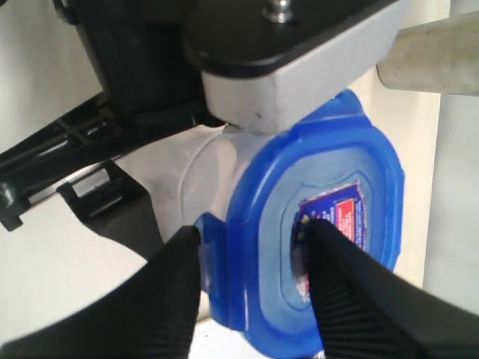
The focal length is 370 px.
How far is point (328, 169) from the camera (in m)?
0.117
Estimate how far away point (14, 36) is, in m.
0.203
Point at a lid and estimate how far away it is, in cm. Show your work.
Pixel: (331, 168)
Endpoints: (224, 324), (387, 141)
Span in pixels = sqrt((387 - 224)**2 + (324 - 141)**2) = 245 px
True span ~ 8.2 cm
Depth = focal length * true span / span in pixels = 370 * 8.2 / 245 = 12.4 cm
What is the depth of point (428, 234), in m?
0.540
